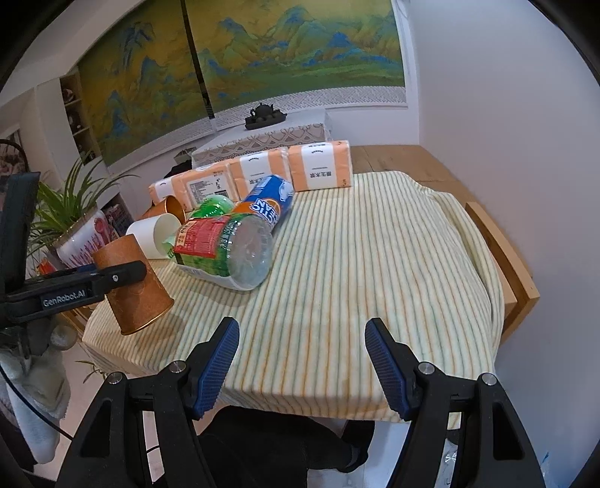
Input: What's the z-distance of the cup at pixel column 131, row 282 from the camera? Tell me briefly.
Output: Approximately 6.5 inches.
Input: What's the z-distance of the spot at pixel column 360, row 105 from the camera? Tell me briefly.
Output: Approximately 54.2 inches.
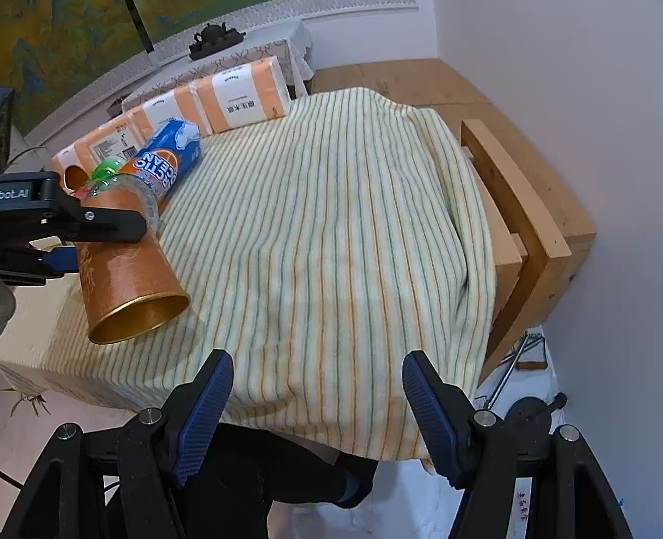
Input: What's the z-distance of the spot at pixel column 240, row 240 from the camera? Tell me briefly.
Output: Approximately 9.8 inches.
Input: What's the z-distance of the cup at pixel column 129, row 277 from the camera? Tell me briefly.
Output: Approximately 5.6 inches.
